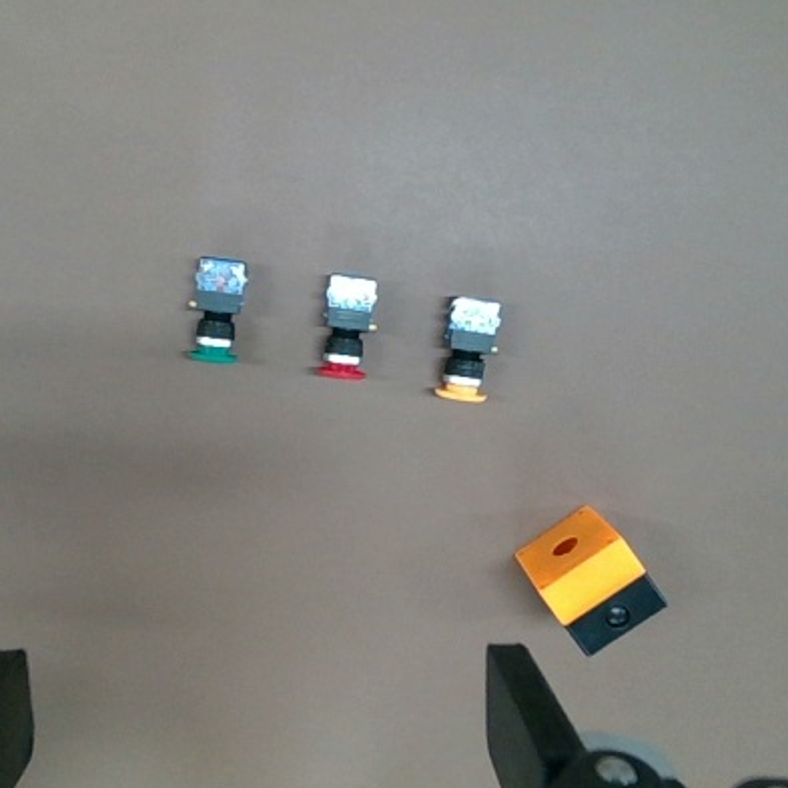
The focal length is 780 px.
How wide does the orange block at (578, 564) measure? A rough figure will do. 0.07 m
